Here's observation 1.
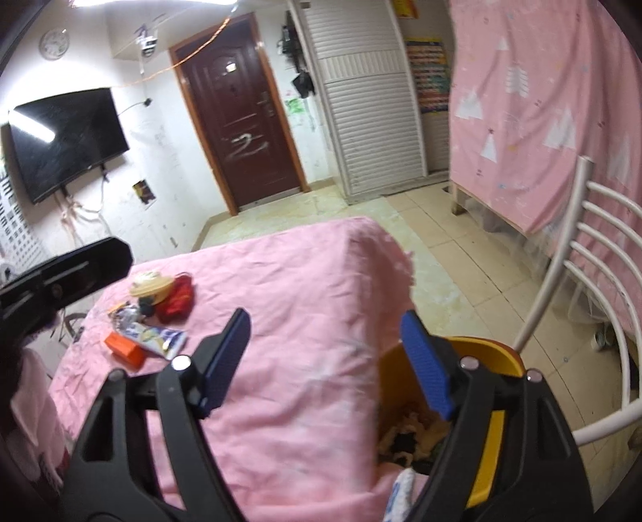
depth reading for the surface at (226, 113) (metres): 2.02
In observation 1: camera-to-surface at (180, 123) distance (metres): 1.91
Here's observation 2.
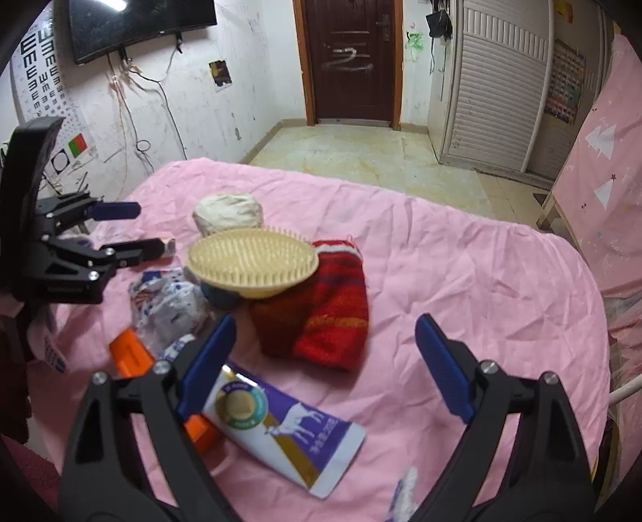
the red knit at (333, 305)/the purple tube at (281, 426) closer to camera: purple tube
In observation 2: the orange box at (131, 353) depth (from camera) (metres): 0.11
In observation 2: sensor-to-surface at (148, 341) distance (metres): 0.12
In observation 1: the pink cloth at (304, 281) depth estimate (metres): 0.26
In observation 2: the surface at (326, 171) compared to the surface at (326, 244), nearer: surface at (326, 244)
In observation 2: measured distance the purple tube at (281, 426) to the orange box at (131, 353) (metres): 0.10
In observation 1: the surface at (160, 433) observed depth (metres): 0.14
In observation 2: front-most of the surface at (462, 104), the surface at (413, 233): surface at (413, 233)
